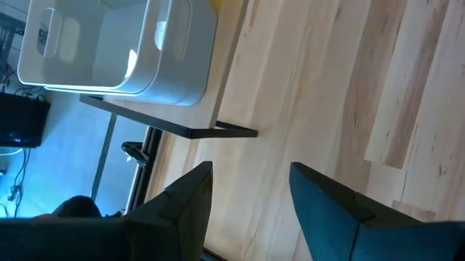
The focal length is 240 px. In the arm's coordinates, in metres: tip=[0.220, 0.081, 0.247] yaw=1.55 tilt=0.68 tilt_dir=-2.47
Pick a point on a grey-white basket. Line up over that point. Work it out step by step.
Grey-white basket: pixel (124, 50)
Where the gripper would land: (324, 171)
Error right in the picture: about -0.230 m
Error up in the picture: about 0.164 m
Picture right, in the arm's axes = (cos(yaw), sin(yaw)) = (cos(1.55), sin(1.55)) = (0.021, 1.000)
Picture up, in the arm's axes = (-sin(yaw), cos(yaw)) = (-1.000, 0.021)
Move = error right * picture right + error up * picture up = -0.230 * (0.021, 1.000) + 0.164 * (-1.000, 0.021) = (-0.169, -0.227) m
Goal = tip + move = (0.220, 0.081) + (-0.169, -0.227) = (0.051, -0.146) m
Length of the move = sqrt((-0.169)^2 + (-0.227)^2) = 0.283 m
Lined up before the move (within 0.02 m)? 0.283 >= 0.02, so no
